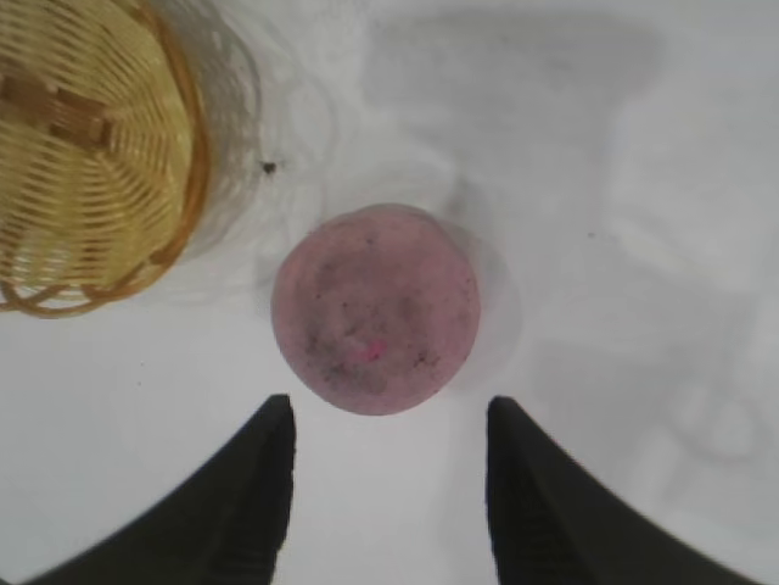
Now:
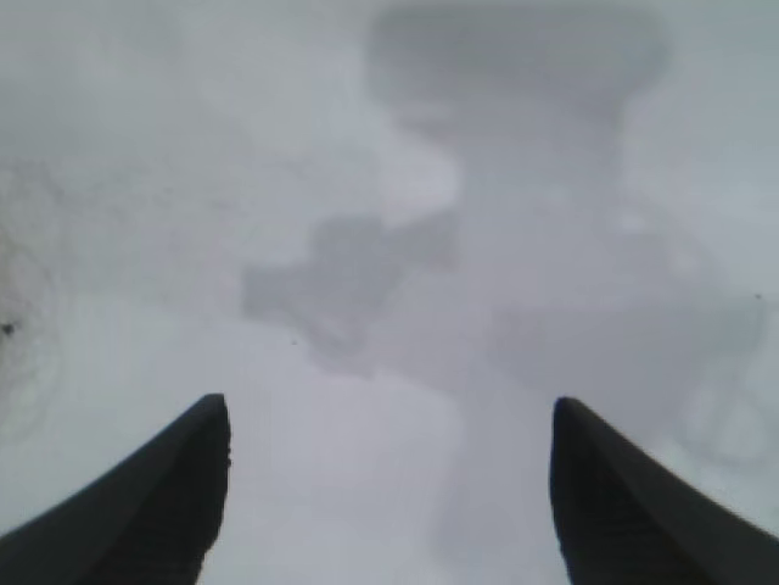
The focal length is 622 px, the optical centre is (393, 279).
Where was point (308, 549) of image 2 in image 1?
hidden
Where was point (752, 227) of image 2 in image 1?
out of view
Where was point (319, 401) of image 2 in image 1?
[574, 292]
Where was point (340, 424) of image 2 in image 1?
[591, 321]
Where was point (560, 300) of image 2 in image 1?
out of view
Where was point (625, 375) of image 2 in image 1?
out of view
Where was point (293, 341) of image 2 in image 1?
[564, 221]
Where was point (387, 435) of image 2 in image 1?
[644, 342]
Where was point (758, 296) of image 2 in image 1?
out of view
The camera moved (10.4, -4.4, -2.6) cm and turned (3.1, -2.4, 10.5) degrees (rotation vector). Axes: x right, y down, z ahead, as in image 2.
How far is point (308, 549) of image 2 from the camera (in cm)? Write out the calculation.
In image 1: hidden, so can't triangulate
Depth ≈ 26.0 cm
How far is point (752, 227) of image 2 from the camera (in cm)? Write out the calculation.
In image 1: out of view, so can't triangulate
Depth ≈ 20.5 cm
